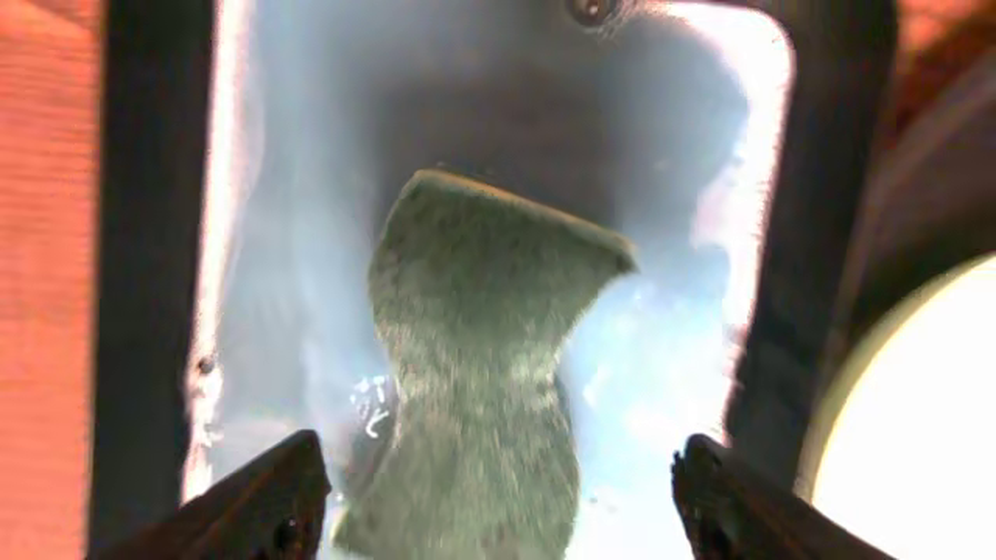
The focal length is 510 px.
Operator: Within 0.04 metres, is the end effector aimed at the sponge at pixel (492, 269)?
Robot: Yes.
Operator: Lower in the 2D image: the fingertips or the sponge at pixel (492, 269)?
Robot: In the 2D image, the fingertips appear lower than the sponge at pixel (492, 269).
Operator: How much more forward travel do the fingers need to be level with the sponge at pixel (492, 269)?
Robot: Roughly 5.2 centimetres ahead of the tips.
